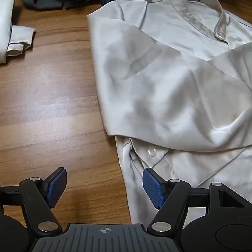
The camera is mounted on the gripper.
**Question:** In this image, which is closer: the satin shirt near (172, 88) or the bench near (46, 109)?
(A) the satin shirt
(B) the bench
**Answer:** (B) the bench

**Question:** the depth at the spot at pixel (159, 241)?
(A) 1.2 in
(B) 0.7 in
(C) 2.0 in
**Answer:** (C) 2.0 in

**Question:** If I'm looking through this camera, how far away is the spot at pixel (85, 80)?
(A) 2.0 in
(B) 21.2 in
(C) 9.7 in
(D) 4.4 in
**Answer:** (C) 9.7 in

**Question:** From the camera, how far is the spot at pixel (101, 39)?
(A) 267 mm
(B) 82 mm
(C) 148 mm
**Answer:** (A) 267 mm

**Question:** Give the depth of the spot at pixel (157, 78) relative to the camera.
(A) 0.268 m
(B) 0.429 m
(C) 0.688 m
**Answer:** (A) 0.268 m

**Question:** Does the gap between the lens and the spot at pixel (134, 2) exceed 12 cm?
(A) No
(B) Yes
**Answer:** (B) Yes

